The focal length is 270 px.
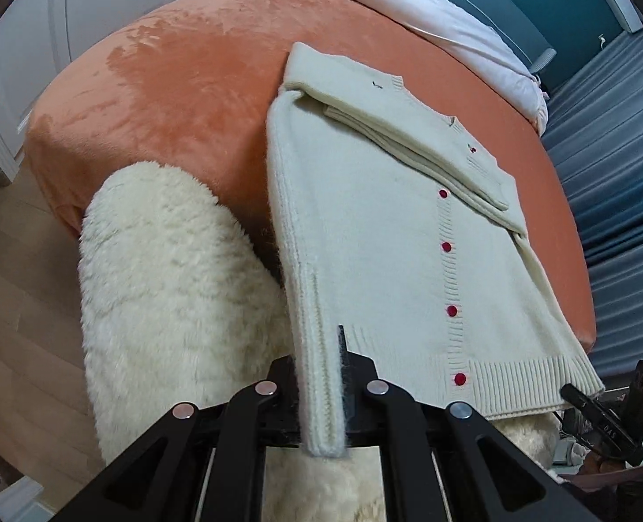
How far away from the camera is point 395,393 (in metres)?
0.08

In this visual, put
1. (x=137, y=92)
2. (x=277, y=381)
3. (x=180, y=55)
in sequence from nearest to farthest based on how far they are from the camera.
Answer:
(x=277, y=381) → (x=137, y=92) → (x=180, y=55)

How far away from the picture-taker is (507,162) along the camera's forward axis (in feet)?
1.98

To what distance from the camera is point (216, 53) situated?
0.924 feet

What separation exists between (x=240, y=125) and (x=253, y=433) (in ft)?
0.92

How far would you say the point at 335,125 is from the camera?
28.0 cm

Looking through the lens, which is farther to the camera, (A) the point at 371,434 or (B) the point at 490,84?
(B) the point at 490,84

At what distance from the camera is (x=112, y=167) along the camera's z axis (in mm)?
190

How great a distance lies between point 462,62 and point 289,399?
55.20 inches

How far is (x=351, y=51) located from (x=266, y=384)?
60.0 cm

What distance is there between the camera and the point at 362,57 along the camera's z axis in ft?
1.47

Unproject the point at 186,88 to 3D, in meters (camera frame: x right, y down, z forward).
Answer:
(-0.158, -0.202, 0.242)

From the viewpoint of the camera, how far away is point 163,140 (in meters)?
0.21

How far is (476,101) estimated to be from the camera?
2.323 ft

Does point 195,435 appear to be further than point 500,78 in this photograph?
No

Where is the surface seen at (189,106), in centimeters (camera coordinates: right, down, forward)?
(-14.4, -16.9, 23.7)

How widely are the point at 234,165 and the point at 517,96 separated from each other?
163.9 centimetres
